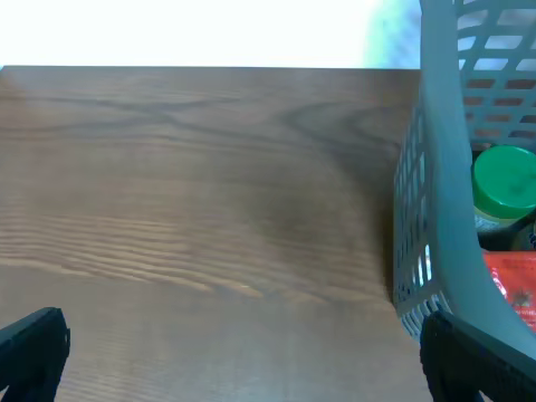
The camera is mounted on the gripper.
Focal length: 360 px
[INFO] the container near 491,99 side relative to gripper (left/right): right
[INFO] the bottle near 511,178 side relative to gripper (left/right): right
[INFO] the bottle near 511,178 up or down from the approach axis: down
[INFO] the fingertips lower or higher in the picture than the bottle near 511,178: lower
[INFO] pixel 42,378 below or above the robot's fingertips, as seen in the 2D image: below
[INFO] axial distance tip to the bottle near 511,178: 23.4cm
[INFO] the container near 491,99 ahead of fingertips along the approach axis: 28.8cm
